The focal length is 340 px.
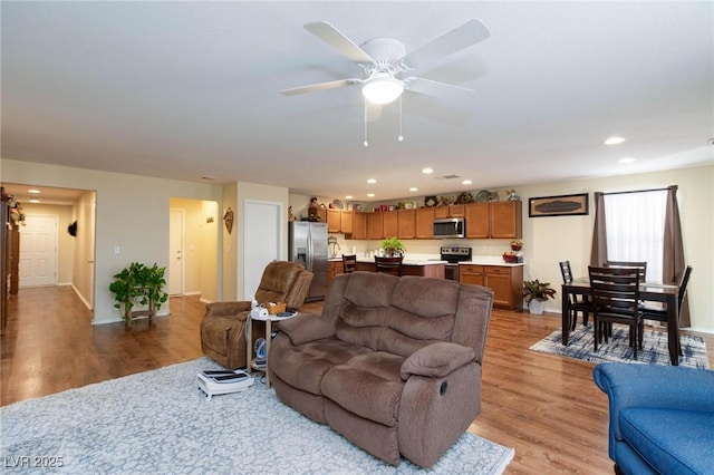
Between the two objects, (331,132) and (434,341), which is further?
(331,132)

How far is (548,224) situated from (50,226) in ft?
41.5

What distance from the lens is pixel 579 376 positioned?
3262 millimetres

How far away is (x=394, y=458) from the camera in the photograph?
6.15 feet

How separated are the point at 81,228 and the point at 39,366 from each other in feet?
17.8

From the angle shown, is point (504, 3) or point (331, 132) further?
point (331, 132)

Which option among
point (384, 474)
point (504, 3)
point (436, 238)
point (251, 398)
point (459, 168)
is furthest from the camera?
point (436, 238)

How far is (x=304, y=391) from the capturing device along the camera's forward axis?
2391 millimetres

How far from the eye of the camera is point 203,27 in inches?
69.2

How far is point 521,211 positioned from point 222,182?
18.8ft

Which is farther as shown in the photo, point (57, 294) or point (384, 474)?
point (57, 294)

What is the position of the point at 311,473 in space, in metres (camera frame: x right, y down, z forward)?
(-0.25, 1.30, 1.89)

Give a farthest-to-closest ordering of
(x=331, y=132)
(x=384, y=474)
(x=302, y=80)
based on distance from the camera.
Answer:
(x=331, y=132) > (x=302, y=80) > (x=384, y=474)

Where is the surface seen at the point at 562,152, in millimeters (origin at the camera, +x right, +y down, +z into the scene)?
(2523, -1046, 4191)

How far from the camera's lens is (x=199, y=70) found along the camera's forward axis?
7.25 ft

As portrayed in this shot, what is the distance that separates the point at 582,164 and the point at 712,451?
4.46 m

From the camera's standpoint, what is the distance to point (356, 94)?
8.49ft

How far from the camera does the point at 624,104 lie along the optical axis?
2736 millimetres

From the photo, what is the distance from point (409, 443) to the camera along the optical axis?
1.82 meters

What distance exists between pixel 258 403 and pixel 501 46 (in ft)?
9.77

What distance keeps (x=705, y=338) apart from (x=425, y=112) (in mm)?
5026

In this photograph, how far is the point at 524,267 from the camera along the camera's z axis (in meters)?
6.64

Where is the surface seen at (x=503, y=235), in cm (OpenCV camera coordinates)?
(284, -3, 663)
